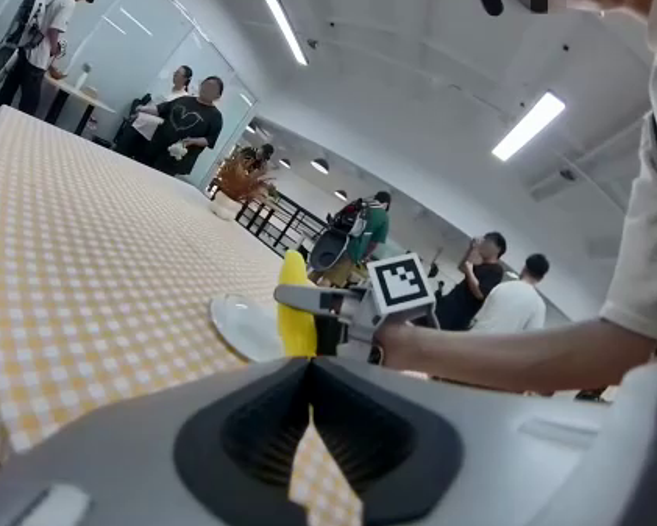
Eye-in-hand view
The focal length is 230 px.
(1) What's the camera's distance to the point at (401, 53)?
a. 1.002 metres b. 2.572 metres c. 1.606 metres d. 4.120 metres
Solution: b
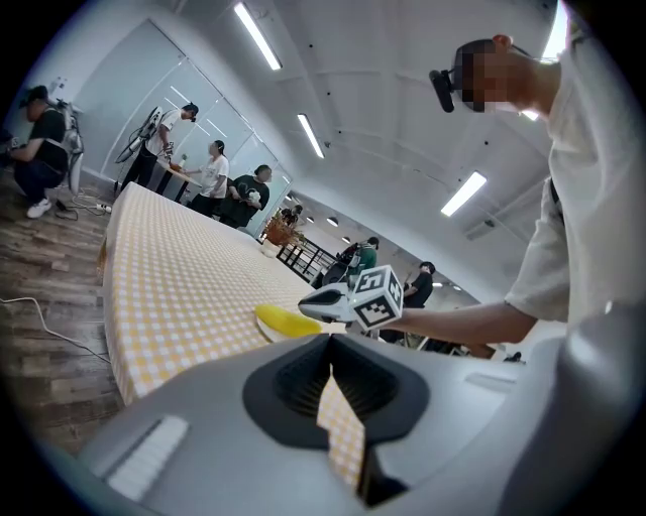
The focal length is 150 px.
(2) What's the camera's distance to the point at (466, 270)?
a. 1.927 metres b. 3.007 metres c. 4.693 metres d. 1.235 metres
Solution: b
